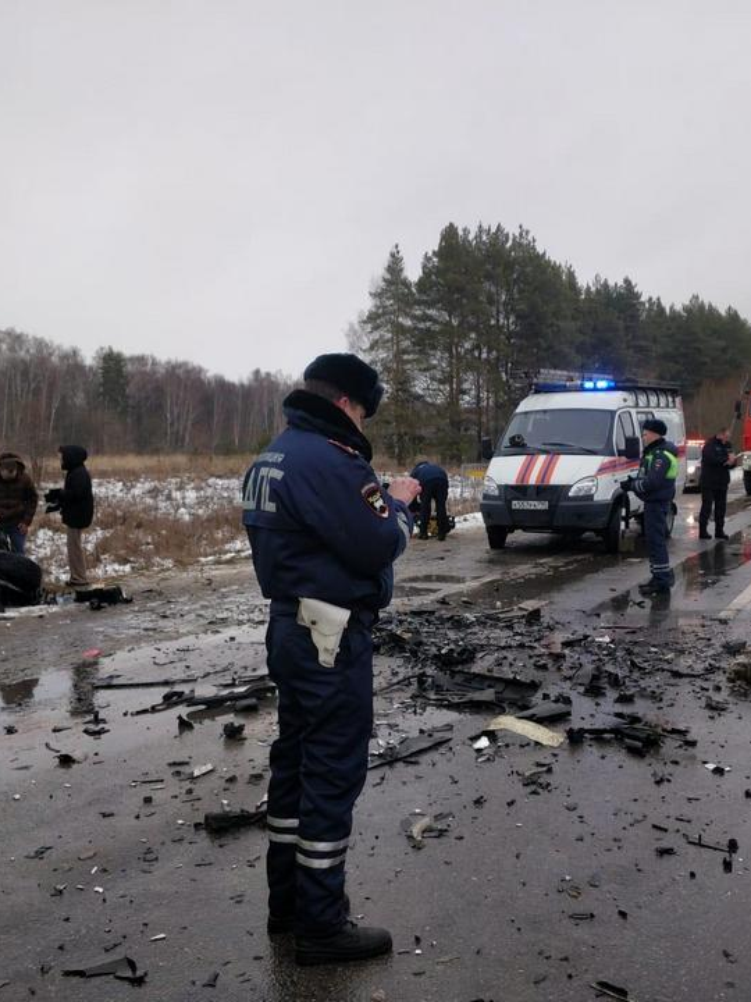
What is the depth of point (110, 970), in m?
2.87
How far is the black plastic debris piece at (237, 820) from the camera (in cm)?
393.6
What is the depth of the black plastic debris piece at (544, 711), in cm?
538.7
